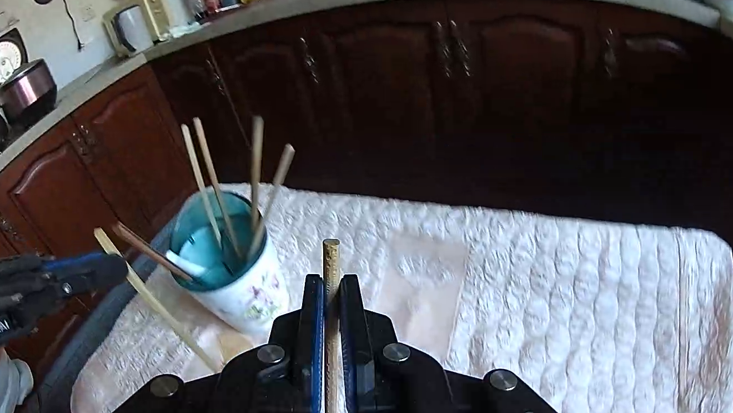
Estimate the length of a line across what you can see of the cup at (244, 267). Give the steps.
True span ≈ 17.1 cm
Edges: (178, 214), (288, 303)
Span in pixels = sqrt((288 - 178)^2 + (303 - 214)^2) = 141 px
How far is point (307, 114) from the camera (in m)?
1.11
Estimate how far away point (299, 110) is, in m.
1.11
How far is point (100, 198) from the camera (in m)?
1.14
